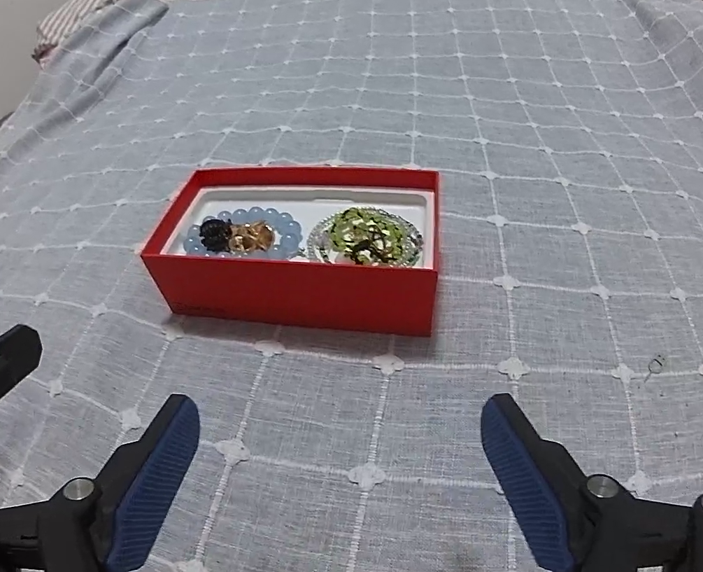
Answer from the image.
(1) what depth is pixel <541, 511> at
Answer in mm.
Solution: 69 mm
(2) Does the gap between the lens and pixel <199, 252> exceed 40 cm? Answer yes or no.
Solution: no
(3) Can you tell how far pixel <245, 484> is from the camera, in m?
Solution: 0.197 m
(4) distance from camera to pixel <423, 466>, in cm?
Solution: 19.8 cm
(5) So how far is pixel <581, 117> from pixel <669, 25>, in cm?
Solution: 30.0 cm
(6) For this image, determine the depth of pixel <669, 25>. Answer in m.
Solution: 0.455 m
